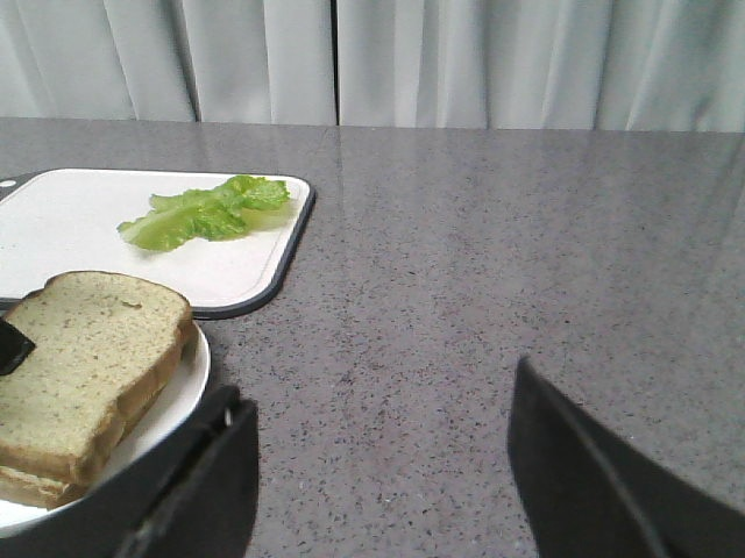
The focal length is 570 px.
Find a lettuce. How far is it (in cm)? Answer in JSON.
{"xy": [205, 214], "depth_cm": 51.7}
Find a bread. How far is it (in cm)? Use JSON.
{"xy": [110, 334], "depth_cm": 35.0}
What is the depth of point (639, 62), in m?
0.715
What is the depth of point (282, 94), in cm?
77.1
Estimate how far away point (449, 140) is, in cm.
73.8
